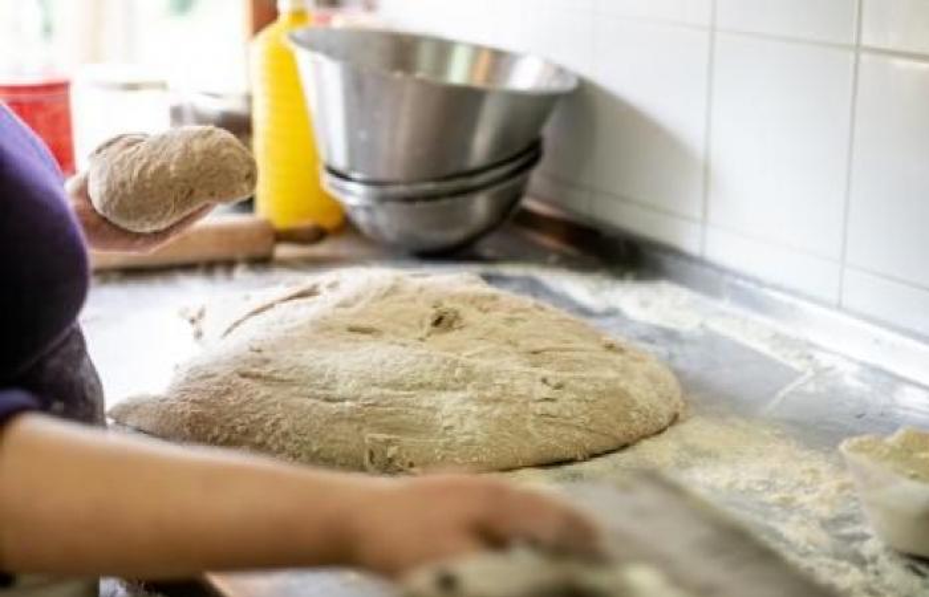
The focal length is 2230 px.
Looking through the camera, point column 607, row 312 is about 2.52 m away.
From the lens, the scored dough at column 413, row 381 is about 2.16 m away.
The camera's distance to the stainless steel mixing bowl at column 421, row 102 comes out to 2.58 m.
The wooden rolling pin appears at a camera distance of 2.72 m.
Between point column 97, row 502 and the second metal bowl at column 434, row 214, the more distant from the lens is the second metal bowl at column 434, row 214.
